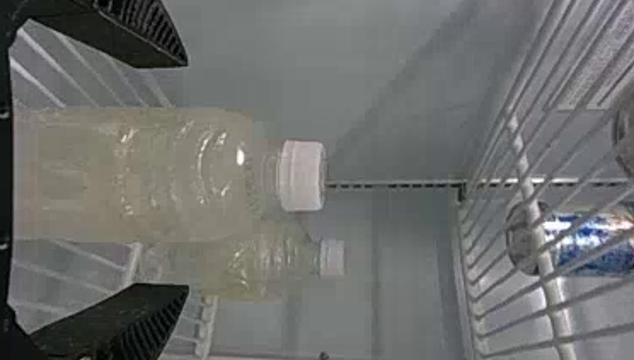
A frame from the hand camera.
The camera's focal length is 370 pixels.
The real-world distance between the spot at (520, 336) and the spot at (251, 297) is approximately 29.0 cm.
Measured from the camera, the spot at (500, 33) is 24.0 cm away.
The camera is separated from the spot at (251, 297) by 28.1 cm.
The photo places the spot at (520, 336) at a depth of 38.2 cm.
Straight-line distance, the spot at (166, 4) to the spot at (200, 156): 15.1 cm.
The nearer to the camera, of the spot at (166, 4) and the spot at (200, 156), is the spot at (200, 156).
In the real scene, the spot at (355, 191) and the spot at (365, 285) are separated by 11.6 cm, point to point.
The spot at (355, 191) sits 47.2 cm from the camera.
